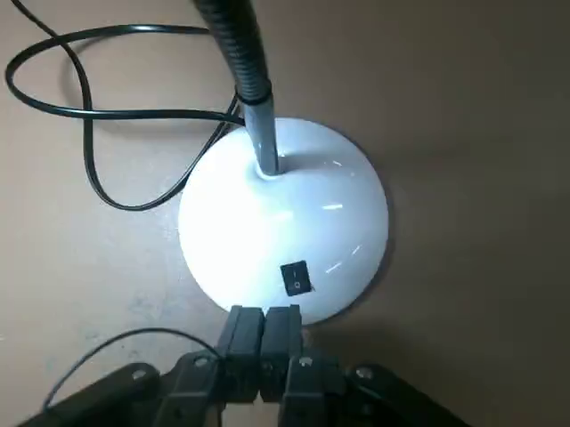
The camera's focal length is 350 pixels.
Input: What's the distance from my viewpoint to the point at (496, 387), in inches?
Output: 8.9 inches
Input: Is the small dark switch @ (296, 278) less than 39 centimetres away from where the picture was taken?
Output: yes
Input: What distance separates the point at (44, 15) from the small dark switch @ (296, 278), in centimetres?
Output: 26.4 centimetres
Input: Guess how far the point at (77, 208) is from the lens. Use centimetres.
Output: 24.0 centimetres
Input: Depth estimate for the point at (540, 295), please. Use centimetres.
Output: 22.9 centimetres
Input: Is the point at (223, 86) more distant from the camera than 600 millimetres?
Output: no
